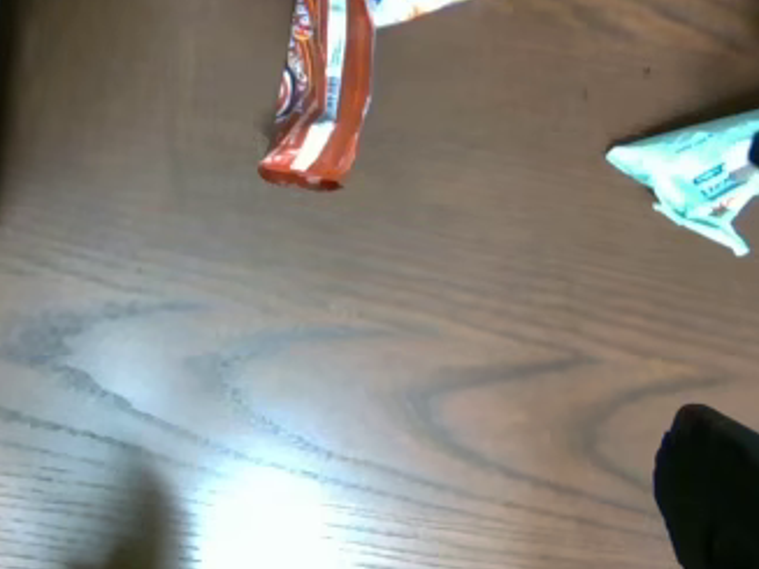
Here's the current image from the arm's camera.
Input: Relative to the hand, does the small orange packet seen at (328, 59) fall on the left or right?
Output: Right
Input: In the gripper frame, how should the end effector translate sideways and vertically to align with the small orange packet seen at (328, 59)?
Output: Right: 1.6 centimetres, then down: 4.0 centimetres
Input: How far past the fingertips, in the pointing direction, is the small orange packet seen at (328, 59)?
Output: 29.4 centimetres
